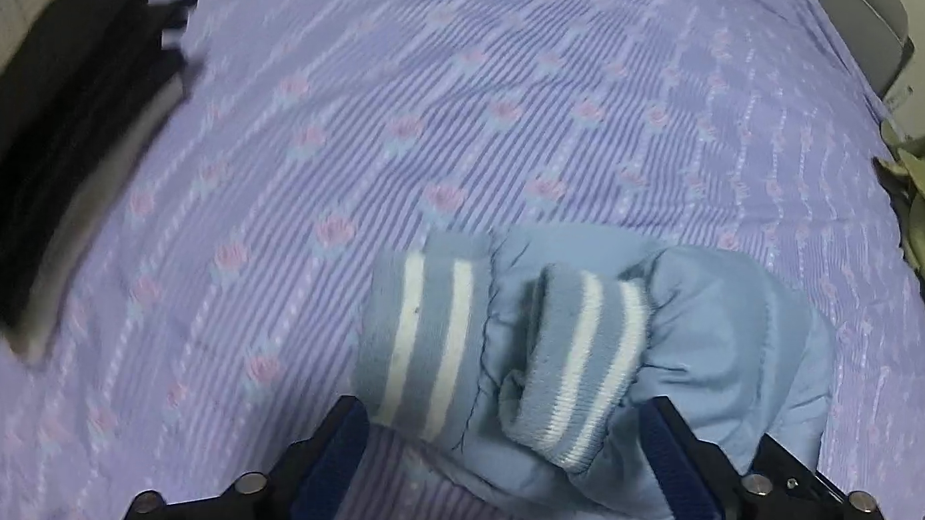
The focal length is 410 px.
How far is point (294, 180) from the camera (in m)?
0.22
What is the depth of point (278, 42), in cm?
25.3
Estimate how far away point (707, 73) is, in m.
0.37
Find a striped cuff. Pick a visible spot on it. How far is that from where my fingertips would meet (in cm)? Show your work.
Where the fingertips would meet: at (501, 399), depth ≈ 13.1 cm
Striped cuff: at (587, 332), depth ≈ 14.5 cm
Ahead = object depth - fingertip depth = 14.5 - 13.1 = 1.4 cm
Right of the fingertips ≈ 3.1 cm
Down from the fingertips ≈ -2.1 cm
Distance = √(ahead² + right² + down²) = √(1.4² + 3.1² + (-2.1)²) = 4.0 cm
